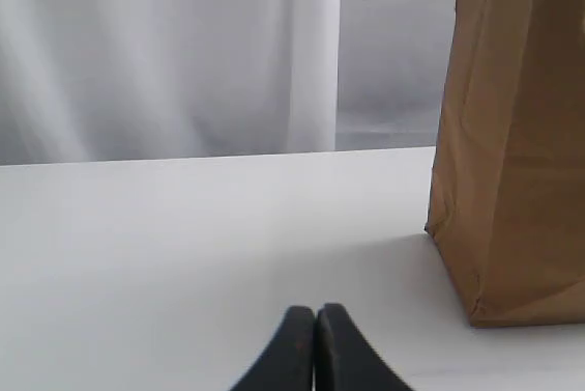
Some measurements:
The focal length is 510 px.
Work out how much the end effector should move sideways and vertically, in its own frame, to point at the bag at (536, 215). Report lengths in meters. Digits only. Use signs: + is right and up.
[+0.141, -0.035]
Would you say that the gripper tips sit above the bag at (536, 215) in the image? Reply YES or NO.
NO
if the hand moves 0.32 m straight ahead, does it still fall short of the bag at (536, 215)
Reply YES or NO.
NO
